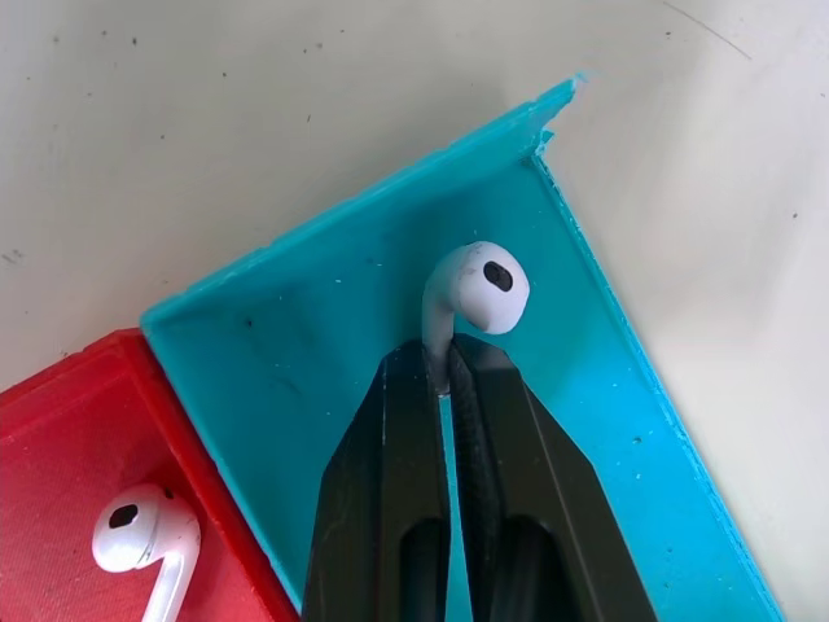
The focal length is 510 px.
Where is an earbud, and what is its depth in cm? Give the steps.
Pixel: (148, 525)
Edges: (115, 499), (185, 589)
Size in the image = sqrt((185 - 115)^2 + (589 - 499)^2) = 114 px
Physical size ≈ 2.3 cm
Depth = focal length * physical size / size in the image = 510 * 2.3 / 114 = 10.3 cm
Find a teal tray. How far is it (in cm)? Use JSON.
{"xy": [272, 346], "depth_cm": 10.9}
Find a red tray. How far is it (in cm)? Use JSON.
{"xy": [96, 426], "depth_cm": 11.0}
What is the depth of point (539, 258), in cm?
11.0
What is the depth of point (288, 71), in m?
0.109
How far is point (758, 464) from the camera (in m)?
0.116
